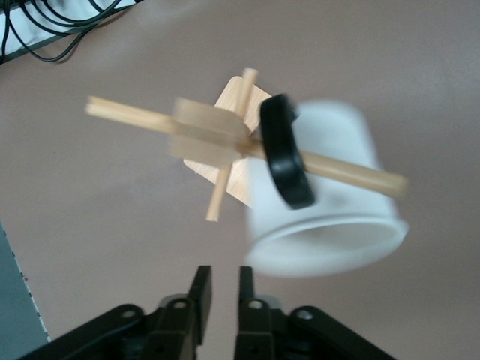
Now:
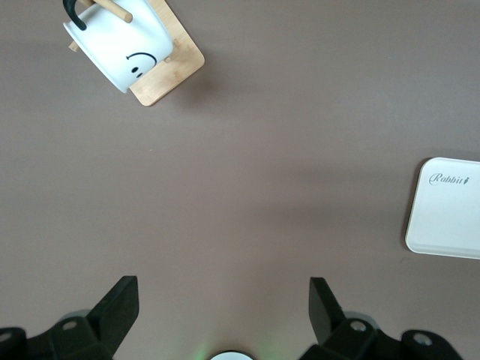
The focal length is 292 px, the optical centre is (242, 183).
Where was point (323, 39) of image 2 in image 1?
[469, 38]
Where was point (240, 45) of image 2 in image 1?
[357, 93]
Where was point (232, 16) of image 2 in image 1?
[335, 62]
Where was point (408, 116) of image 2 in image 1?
out of view
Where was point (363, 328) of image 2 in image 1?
on the gripper
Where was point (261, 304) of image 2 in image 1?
out of view
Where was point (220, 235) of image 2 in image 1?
[415, 341]
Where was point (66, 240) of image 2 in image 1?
out of view
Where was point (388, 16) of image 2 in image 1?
out of view
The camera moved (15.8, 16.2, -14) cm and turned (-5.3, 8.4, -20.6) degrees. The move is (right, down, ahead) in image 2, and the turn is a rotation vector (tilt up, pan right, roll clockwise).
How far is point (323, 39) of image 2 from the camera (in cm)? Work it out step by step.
In image 1: (469, 38)
Lens distortion: small
Corrected for the turn = (469, 38) rotated by (5.3, -8.4, 20.6) degrees = (451, 98)
Shift in x = 451 - 323 = 128 px
Pixels from centre = 451 - 242 = 209 px
Depth = (focal length * move right - pixels from centre * move ahead) / shift = (292 * 15.8 - 209 * (-14)) / 128 = (4613.6 - (-2926)) / 128 = 7539.6 / 128 = 58.9 cm
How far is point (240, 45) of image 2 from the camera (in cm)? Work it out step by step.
In image 1: (357, 93)
Lens distortion: small
Corrected for the turn = (357, 93) rotated by (5.3, -8.4, 20.6) degrees = (341, 107)
Shift in x = 341 - 240 = 101 px
Pixels from centre = 341 - 242 = 99 px
Depth = (focal length * move right - pixels from centre * move ahead) / shift = (292 * 15.8 - 99 * (-14)) / 101 = (4613.6 - (-1386)) / 101 = 5999.6 / 101 = 59.4 cm
